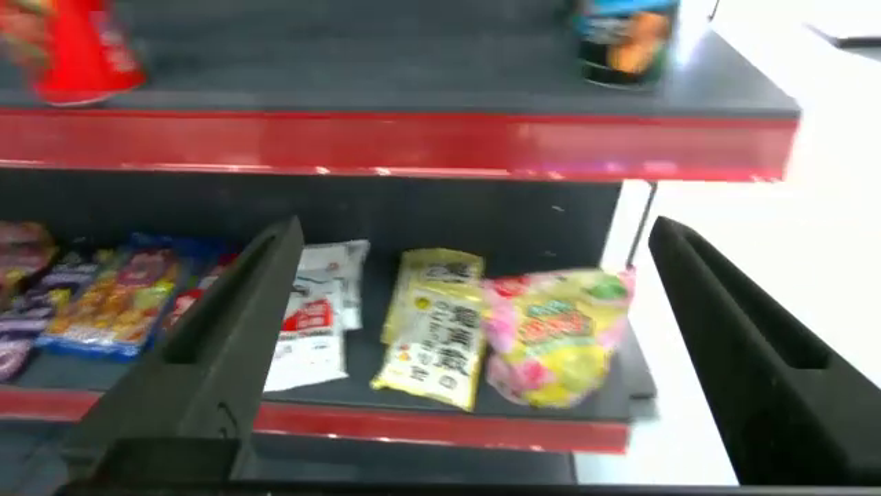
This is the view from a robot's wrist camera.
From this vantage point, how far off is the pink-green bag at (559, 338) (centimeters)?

52.6 centimeters

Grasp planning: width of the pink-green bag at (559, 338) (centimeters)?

15.5 centimeters

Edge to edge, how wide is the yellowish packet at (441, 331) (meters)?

0.119 meters

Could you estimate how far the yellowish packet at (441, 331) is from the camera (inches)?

25.5 inches

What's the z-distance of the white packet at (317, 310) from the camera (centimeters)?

65.5 centimeters

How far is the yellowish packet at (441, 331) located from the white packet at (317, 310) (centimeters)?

18.1 centimeters

